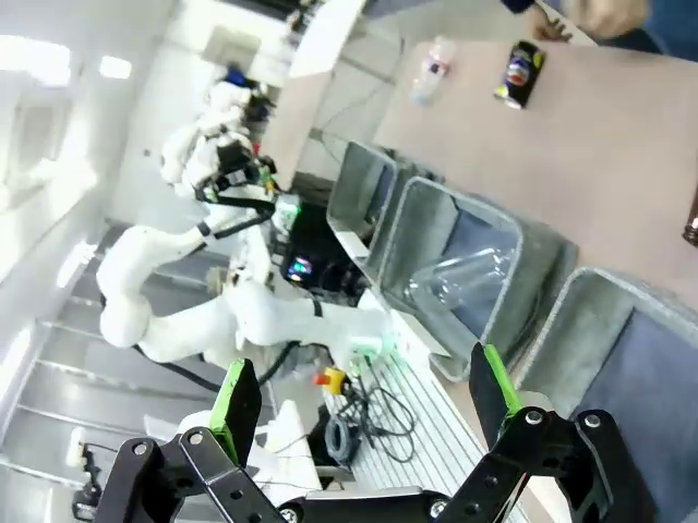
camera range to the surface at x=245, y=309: 35.7 inches
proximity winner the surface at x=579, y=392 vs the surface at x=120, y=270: the surface at x=579, y=392
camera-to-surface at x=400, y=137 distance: 38.1 inches
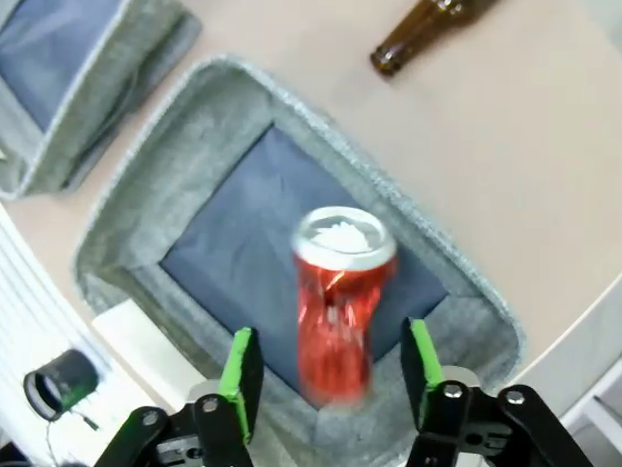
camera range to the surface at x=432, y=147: 12.8 inches
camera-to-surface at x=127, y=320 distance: 11.9 inches
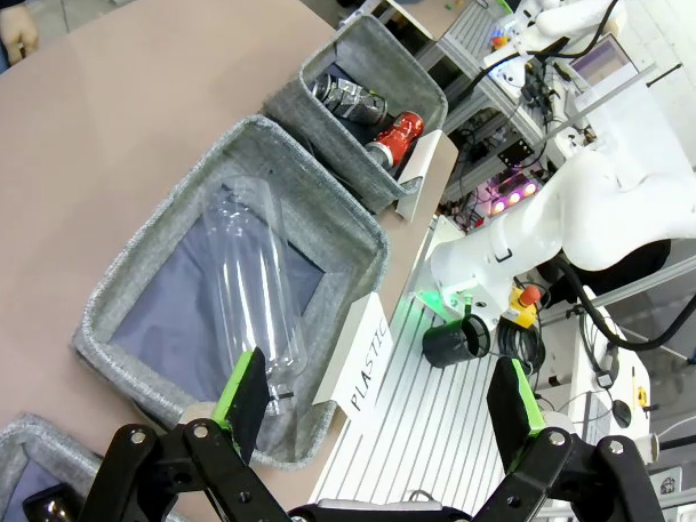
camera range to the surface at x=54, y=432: 8.1 inches
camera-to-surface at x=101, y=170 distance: 14.9 inches
